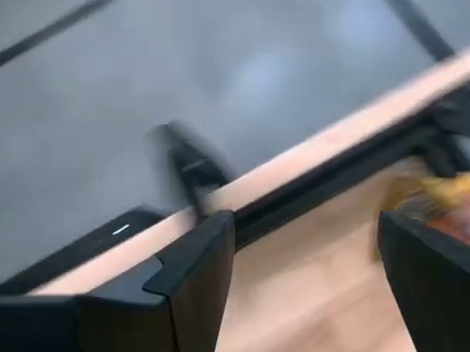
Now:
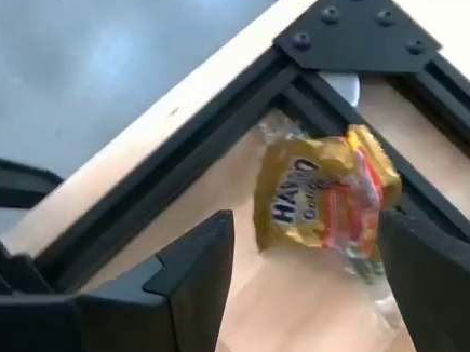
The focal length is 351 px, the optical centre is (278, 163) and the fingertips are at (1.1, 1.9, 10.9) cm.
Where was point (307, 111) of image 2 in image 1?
[439, 162]
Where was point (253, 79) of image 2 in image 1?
[402, 130]
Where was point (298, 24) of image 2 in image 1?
[451, 94]
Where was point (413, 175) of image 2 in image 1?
out of view
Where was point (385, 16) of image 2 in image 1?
out of view
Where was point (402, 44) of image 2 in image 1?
out of view
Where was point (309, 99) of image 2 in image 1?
[443, 154]
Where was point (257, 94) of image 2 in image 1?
[401, 142]
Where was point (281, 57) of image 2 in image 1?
[428, 118]
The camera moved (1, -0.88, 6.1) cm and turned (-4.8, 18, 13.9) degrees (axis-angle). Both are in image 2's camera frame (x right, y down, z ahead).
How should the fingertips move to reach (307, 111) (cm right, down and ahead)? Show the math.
Match in image 1: (439, 162)
Lens distortion: small
Corrected for the turn = (439, 162) rotated by (4.8, -18, -13.9) degrees = (313, 111)
Shift in x = 313 - 307 = 6 px, too small to triangulate
Depth: about 17.8 cm
Right of the camera = (x - centre x) * depth / focal length = (307 - 278) * 17.8 / 351 = 1.5 cm
Down from the camera = (y - centre y) * depth / focal length = (111 - 163) * 17.8 / 351 = -2.6 cm
From the fingertips = (right, down, depth) - fingertips = (1.5, -2.6, 17.8) - (1.1, 1.9, 10.9) = (0.4, -4.5, 6.9) cm
Between the fingers? no
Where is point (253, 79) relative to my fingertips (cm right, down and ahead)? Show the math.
Match in image 1: (402, 130)
Lens distortion: small
Corrected for the turn = (402, 130) rotated by (4.8, -18, -13.9) degrees = (274, 88)
Shift in x = 274 - 253 = 21 px
Pixels from centre = 274 - 278 = -4 px
Depth = (focal length * move right - pixels from centre * move ahead) / shift = (351 * 1 - (-4) * 6.1) / 21 = (351 - (-24.4)) / 21 = 375.4 / 21 = 17.9 cm
Right of the camera = (x - centre x) * depth / focal length = (253 - 278) * 17.9 / 351 = -1.3 cm
Down from the camera = (y - centre y) * depth / focal length = (79 - 163) * 17.9 / 351 = -4.3 cm
From the fingertips = (right, down, depth) - fingertips = (-1.3, -4.3, 17.9) - (1.1, 1.9, 10.9) = (-2.4, -6.2, 7.0) cm
Between the fingers? no
